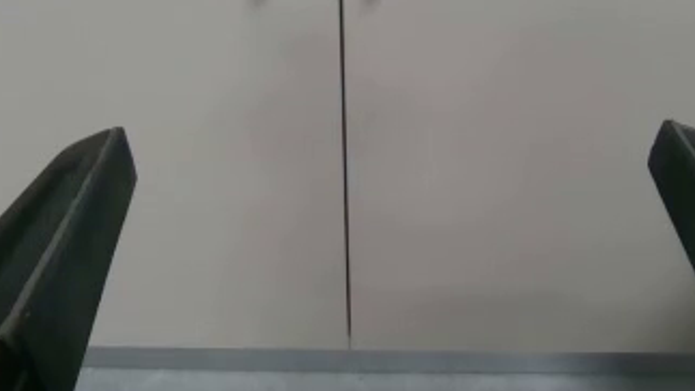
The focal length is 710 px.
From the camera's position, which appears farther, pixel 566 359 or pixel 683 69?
pixel 566 359

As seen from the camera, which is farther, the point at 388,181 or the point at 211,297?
the point at 211,297

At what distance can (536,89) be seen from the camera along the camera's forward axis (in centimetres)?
56.2

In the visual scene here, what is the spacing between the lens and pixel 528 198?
25.17 inches

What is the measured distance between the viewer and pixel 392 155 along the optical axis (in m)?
0.612

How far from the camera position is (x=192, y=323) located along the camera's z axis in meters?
0.776

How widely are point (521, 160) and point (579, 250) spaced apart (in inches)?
5.19

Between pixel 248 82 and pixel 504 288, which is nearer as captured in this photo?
pixel 248 82

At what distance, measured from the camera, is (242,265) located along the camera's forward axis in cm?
71.1

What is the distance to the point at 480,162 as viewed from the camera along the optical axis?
0.615m

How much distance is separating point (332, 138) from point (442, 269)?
0.639 feet

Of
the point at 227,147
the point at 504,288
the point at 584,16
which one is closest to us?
the point at 584,16

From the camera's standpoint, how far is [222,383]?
90.6 centimetres

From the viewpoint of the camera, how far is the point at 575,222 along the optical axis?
25.90 inches

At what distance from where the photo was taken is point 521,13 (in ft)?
1.707

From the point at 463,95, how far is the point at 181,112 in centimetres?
23.5

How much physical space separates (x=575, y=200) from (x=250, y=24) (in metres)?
0.330

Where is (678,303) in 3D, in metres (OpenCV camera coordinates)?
(0.343, 0.112, 0.728)

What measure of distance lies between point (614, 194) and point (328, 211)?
26.1 cm

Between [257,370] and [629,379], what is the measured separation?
47.3 cm

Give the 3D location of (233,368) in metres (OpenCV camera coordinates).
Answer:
(-0.148, 0.223, 0.908)

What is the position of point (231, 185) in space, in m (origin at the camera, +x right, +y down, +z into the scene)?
(-0.107, -0.009, 0.641)

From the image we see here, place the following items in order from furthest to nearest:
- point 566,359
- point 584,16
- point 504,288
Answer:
1. point 566,359
2. point 504,288
3. point 584,16
